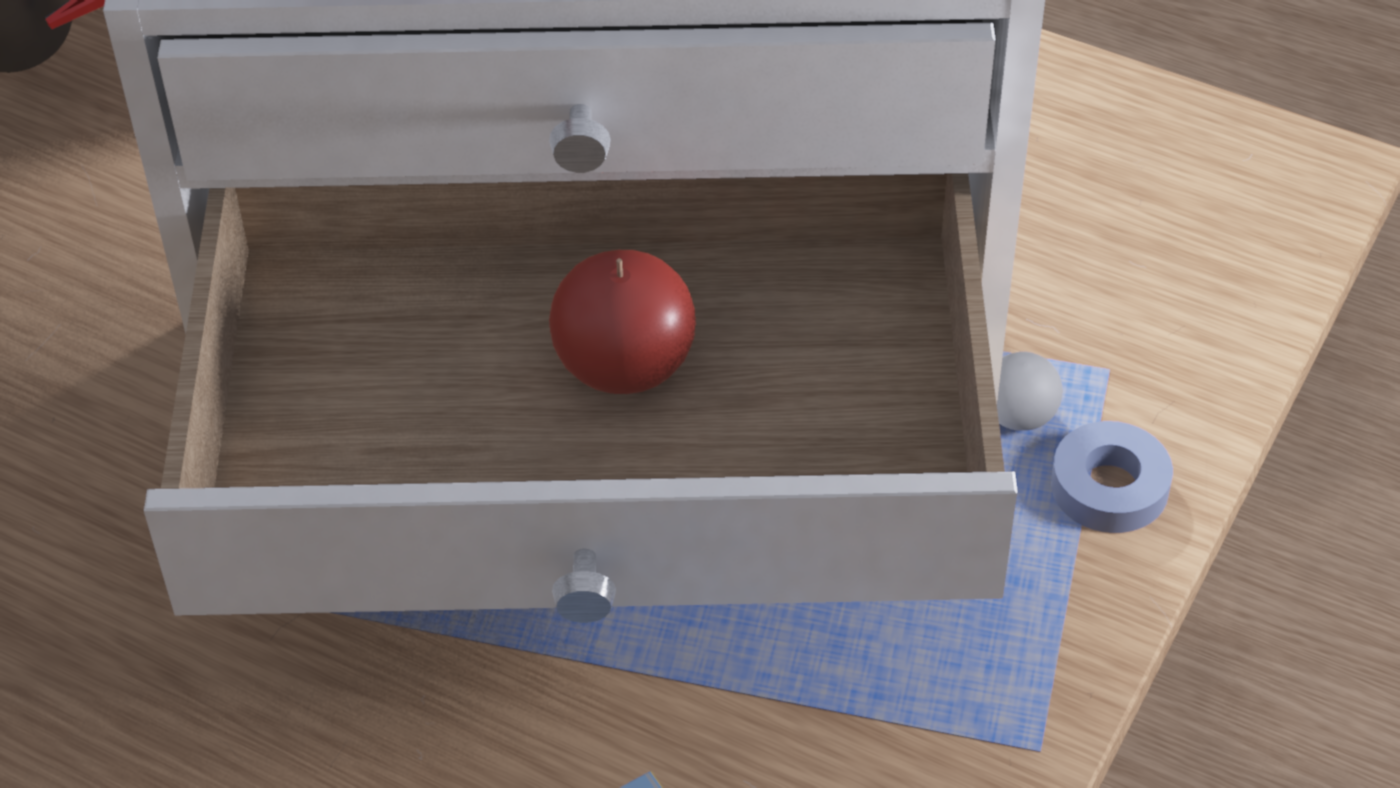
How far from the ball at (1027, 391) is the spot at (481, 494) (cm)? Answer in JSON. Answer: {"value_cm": 46}
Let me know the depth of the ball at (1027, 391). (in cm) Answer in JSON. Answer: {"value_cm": 143}
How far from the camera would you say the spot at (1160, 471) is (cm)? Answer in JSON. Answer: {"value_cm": 142}
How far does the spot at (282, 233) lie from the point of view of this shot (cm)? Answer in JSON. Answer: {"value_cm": 127}
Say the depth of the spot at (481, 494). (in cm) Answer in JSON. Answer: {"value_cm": 107}
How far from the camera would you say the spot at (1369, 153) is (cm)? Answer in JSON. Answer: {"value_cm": 161}
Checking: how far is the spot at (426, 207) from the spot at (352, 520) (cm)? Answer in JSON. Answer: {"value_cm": 23}
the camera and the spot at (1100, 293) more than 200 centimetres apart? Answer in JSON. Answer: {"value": false}
